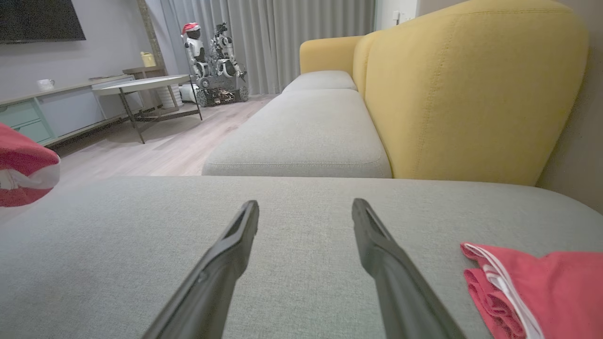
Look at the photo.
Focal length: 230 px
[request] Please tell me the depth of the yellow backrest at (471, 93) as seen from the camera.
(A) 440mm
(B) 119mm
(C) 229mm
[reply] A
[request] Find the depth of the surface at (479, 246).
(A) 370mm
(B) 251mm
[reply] B
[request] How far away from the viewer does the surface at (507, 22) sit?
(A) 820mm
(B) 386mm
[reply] B
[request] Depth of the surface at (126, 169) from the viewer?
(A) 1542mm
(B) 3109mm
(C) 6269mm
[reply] A
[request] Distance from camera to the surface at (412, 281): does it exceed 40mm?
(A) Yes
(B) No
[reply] A
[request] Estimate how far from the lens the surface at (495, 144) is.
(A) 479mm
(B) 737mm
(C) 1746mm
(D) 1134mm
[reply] A
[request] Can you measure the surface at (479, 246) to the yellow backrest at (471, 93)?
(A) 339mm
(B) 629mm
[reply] A
